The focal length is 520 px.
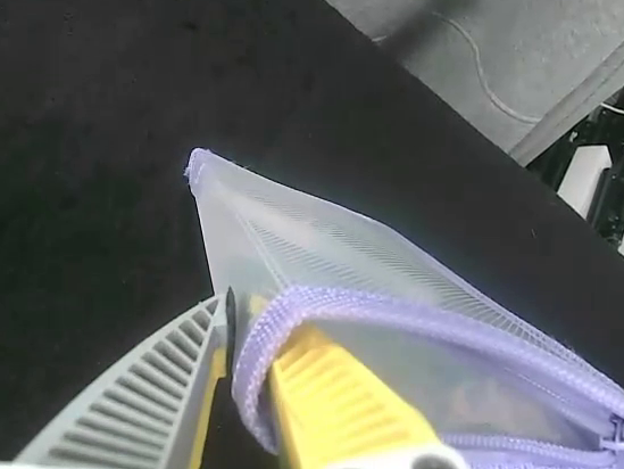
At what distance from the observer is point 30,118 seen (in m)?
0.284

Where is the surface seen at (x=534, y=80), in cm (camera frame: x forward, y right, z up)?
(57.9, 24.4, 16.9)

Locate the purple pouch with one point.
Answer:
(391,272)

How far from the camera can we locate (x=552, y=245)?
40.2 centimetres

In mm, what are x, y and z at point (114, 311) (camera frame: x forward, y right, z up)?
(279, -108, -42)

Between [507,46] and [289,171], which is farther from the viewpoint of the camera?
[507,46]

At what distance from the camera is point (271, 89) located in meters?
0.345

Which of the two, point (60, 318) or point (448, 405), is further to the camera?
point (60, 318)

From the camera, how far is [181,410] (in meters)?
0.094

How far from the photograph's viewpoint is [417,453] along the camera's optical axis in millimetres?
81

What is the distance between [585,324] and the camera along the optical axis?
15.57 inches

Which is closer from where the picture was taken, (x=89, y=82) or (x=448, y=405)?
(x=448, y=405)

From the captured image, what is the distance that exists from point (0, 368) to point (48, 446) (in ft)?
0.687

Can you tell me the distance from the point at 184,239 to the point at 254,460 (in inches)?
5.12

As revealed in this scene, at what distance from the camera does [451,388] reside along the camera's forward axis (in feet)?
0.495

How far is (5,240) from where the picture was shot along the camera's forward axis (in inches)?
10.48

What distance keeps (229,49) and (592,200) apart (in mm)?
1194

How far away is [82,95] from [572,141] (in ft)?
4.368
